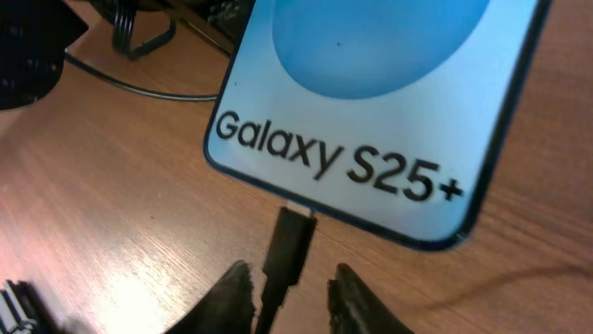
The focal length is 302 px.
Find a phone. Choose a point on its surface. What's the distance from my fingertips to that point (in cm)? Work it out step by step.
Where the fingertips would meet: pixel (293, 276), depth ≈ 9.5 cm
Phone: pixel (370, 110), depth ≈ 7.0 cm
Forward = object depth - fingertip depth = 7.0 - 9.5 = -2.5 cm
Right of the fingertips ≈ 1.8 cm
Down from the fingertips ≈ -4.8 cm
Distance = √(forward² + right² + down²) = √((-2.5)² + 1.8² + (-4.8)²) = 5.7 cm
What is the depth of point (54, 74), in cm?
15.6
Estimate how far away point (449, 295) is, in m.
0.227
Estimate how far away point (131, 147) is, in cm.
44.6
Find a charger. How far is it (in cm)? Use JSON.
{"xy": [290, 244], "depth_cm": 7.6}
